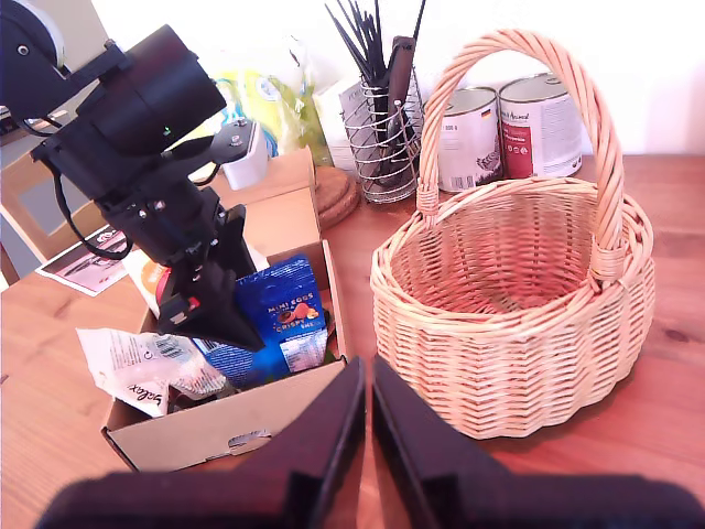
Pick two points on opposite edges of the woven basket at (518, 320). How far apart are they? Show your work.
Actual span ≈ 18.5 cm
Opposite edges: (416, 205), (654, 288)
Apparent span = √((654 − 416)² + (288 − 205)²) = 252 px
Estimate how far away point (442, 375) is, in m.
0.34
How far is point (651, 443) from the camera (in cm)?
34.1
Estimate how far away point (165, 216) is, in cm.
33.9
